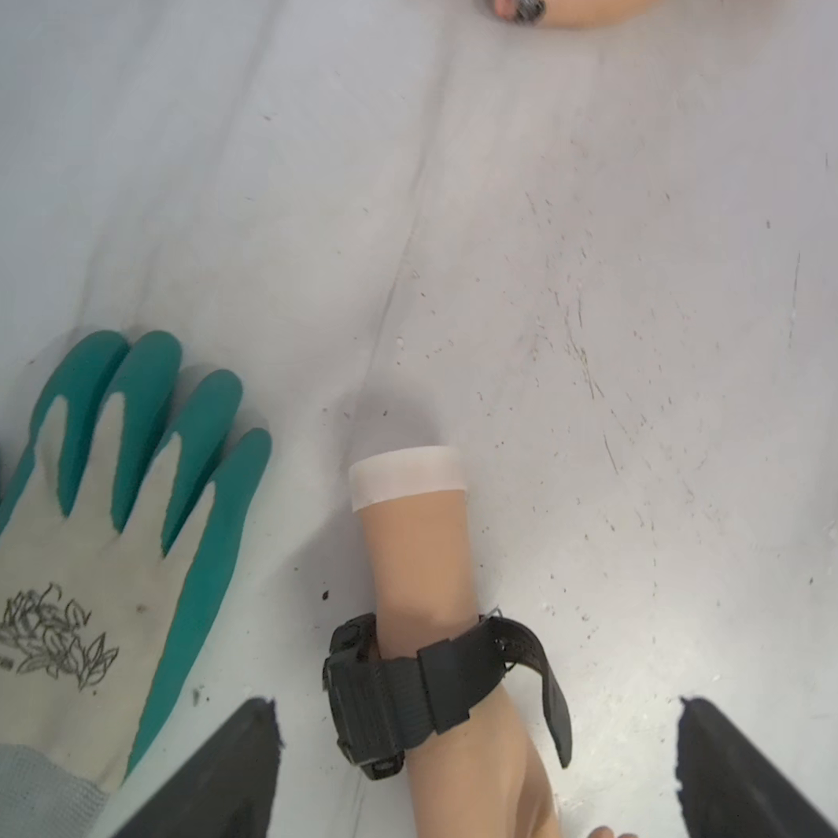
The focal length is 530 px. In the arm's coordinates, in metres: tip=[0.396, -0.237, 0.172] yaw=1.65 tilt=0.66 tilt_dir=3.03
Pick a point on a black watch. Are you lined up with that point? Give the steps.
Black watch: pixel (397, 699)
Going straight down, the gripper lands at: (444, 626)
Offset right in the image ≈ -0.017 m
Offset up in the image ≈ -0.019 m
Image right, in the arm's axes = (cos(yaw), sin(yaw)) = (cos(1.65), sin(1.65)) = (-0.079, 0.997)
Image up, in the arm's axes = (-sin(yaw), cos(yaw)) = (-0.997, -0.079)
Move = offset right × image right + offset up × image up = -0.017 × (-0.079, 0.997) + (-0.019) × (-0.997, -0.079) = (0.020, -0.015) m
Goal = tip + move = (0.396, -0.237) + (0.020, -0.015) = (0.416, -0.252) m
Length of the move = √(0.020² + (-0.015)²) = 0.025 m
Lined up (within 0.02 m)? 0.025 ≥ 0.02, so no
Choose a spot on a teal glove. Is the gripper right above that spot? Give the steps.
Teal glove: pixel (67, 588)
Going straight down, the gripper lands at: (444, 626)
Offset right in the image ≈ -0.144 m
Offset up in the image ≈ 0.013 m
Image right, in the arm's axes = (cos(yaw), sin(yaw)) = (cos(1.65), sin(1.65)) = (-0.079, 0.997)
Image up, in the arm's axes = (-sin(yaw), cos(yaw)) = (-0.997, -0.079)
Move = offset right × image right + offset up × image up = -0.144 × (-0.079, 0.997) + 0.013 × (-0.997, -0.079) = (-0.002, -0.145) m
Goal = tip + move = (0.396, -0.237) + (-0.002, -0.145) = (0.394, -0.382) m
Length of the move = √((-0.002)² + (-0.145)²) = 0.145 m
Lined up (within 0.02 m)? 0.145 ≥ 0.02, so no
